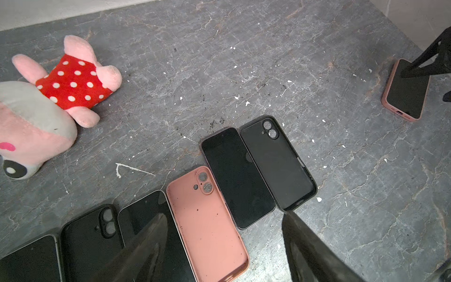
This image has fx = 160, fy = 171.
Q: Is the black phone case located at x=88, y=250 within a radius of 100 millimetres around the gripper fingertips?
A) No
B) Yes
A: A
